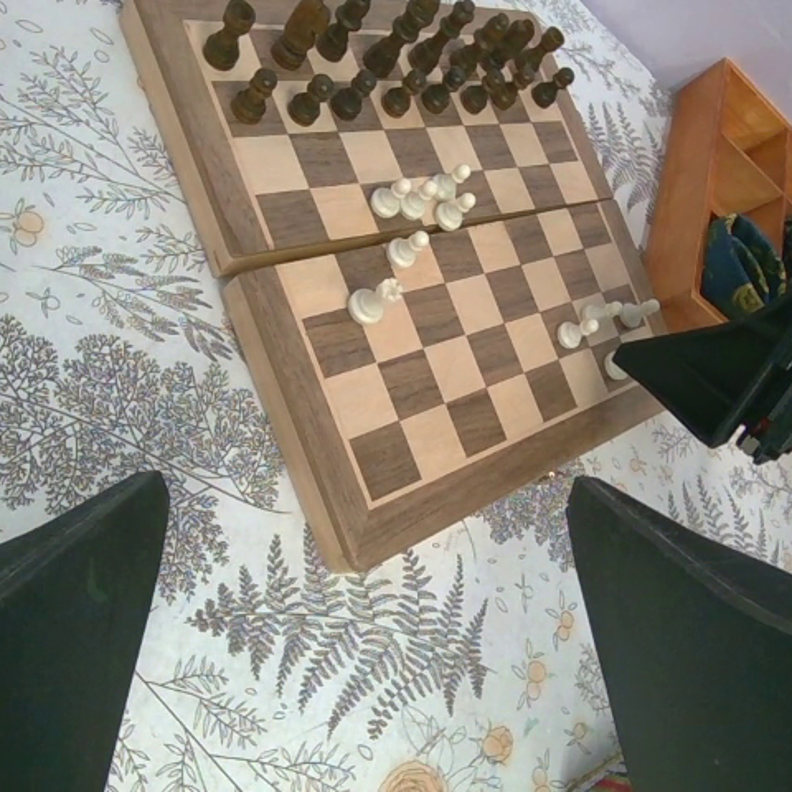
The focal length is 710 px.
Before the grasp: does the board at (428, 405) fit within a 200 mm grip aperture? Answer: Yes
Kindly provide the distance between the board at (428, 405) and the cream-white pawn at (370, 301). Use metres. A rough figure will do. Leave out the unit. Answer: 0.06
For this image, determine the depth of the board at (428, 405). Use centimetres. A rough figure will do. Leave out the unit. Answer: 35
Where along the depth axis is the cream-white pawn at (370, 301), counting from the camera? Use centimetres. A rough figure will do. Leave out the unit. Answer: 35
